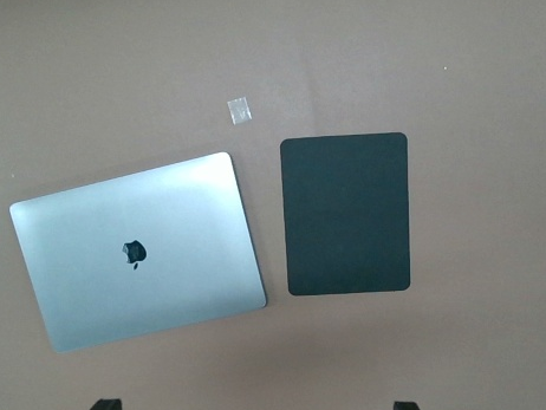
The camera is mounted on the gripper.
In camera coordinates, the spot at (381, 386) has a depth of 61.1 cm.
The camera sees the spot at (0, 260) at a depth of 63.1 cm.
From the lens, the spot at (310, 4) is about 58.3 cm away.
